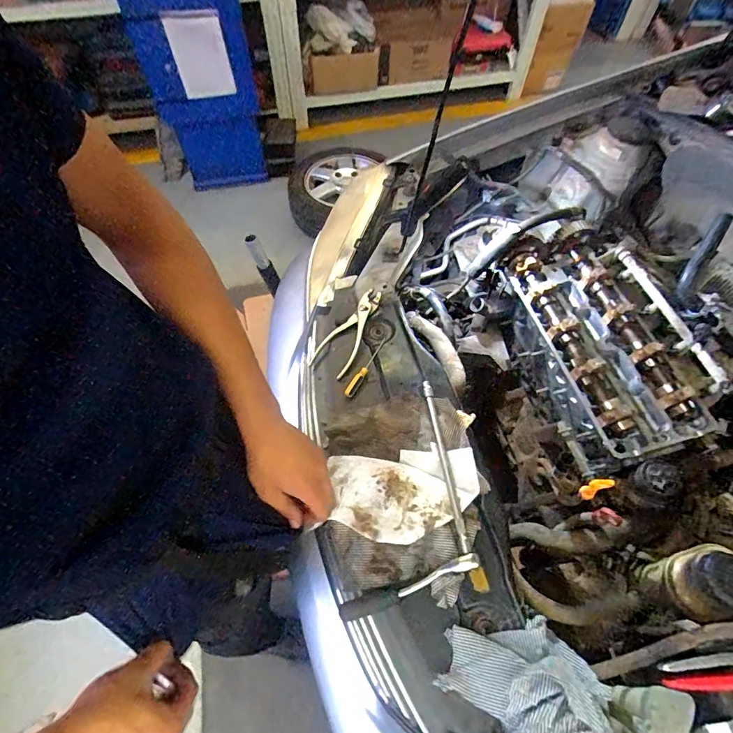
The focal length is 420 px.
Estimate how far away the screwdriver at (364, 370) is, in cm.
75.8
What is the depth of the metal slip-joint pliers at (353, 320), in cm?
78.5
